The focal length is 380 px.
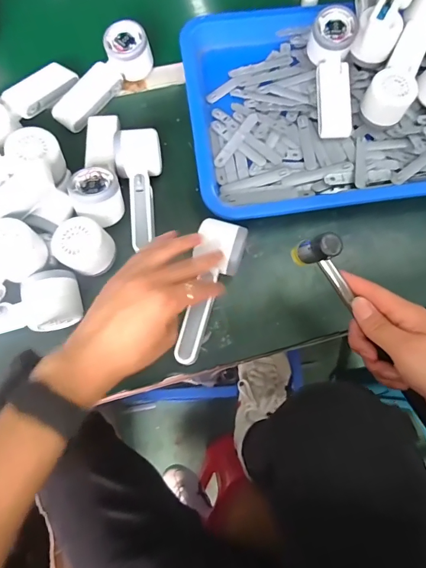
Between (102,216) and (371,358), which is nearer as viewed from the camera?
(371,358)

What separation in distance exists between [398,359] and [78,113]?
0.487m

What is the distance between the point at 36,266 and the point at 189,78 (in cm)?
32.5

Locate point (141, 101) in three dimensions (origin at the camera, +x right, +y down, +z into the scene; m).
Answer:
(-0.104, -0.266, 0.544)

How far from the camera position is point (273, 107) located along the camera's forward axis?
53.0cm

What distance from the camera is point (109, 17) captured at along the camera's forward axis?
2.671ft

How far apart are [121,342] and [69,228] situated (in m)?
0.179

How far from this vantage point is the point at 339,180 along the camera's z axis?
1.576 ft

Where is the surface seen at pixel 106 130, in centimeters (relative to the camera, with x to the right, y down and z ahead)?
(-14.3, -20.8, 50.6)

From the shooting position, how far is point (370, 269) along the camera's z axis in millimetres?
472

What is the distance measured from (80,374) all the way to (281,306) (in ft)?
0.803

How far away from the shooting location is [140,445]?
3.741ft

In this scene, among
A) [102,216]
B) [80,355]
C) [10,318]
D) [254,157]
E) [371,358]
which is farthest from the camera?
[254,157]

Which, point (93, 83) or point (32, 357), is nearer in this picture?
point (32, 357)

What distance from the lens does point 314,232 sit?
0.483 meters

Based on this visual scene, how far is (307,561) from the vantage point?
1.166ft

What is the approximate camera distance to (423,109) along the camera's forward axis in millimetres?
520

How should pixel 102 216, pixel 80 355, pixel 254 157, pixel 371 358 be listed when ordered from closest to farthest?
pixel 80 355, pixel 371 358, pixel 102 216, pixel 254 157

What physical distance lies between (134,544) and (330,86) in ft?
2.204

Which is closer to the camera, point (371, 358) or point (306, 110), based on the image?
point (371, 358)

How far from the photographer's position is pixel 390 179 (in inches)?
19.23

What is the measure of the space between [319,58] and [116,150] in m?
0.313

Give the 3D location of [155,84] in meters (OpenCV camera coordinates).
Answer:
(-0.084, -0.296, 0.551)
